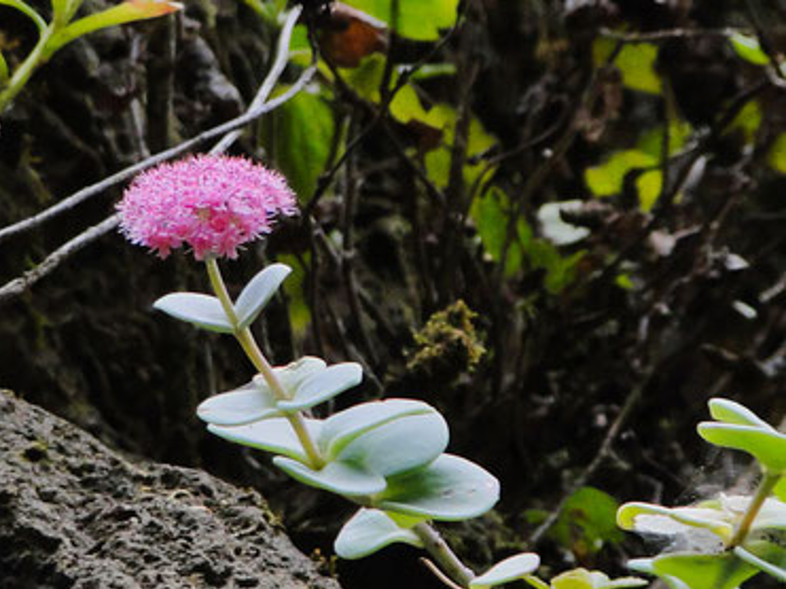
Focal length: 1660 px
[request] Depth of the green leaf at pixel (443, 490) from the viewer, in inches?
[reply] 17.6 inches
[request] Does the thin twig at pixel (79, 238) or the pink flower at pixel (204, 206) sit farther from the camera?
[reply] the thin twig
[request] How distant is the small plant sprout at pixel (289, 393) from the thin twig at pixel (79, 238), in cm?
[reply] 14.2 centimeters
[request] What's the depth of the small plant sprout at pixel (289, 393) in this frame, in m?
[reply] 0.464 meters
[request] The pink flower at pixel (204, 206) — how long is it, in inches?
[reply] 1.9 inches
